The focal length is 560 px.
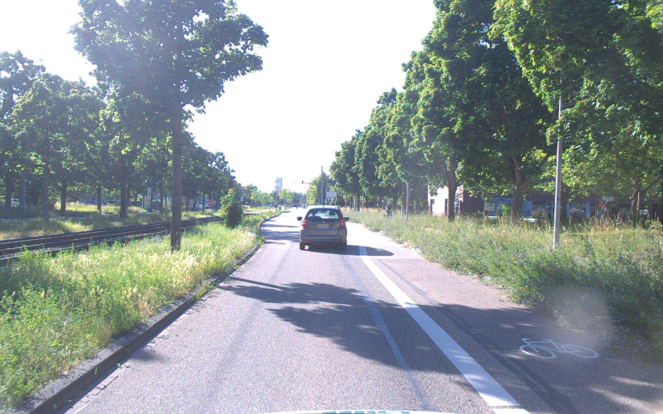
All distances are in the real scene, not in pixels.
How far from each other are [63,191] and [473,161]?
53.9 meters

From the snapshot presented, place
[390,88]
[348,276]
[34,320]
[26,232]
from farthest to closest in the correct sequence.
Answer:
[390,88], [26,232], [348,276], [34,320]

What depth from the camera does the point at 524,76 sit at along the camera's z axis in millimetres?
17882

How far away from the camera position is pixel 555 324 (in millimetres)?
7262

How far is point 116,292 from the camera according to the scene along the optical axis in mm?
6717

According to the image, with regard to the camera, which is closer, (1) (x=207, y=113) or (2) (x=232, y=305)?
(2) (x=232, y=305)

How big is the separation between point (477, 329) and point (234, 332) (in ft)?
9.85

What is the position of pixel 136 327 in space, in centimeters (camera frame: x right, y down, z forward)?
(-227, 134, 632)

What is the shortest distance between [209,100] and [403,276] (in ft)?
21.4

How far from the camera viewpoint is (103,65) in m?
11.6

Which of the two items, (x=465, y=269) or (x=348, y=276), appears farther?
(x=465, y=269)

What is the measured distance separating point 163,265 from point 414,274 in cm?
544

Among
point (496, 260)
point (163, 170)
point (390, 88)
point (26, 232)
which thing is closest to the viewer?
point (496, 260)

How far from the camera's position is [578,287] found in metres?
7.58

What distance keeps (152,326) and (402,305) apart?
3.82m

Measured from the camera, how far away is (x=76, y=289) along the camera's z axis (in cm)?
739

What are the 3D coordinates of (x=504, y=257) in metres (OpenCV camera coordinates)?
(3.24, 1.00, 10.78)

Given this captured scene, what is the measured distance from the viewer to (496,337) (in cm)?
654

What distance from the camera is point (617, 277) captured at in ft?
21.8

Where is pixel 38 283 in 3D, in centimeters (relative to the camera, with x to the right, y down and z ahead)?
(-417, 106, 780)

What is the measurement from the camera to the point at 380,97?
2468 inches

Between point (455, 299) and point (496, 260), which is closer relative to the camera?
point (455, 299)

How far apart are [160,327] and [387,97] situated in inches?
2229
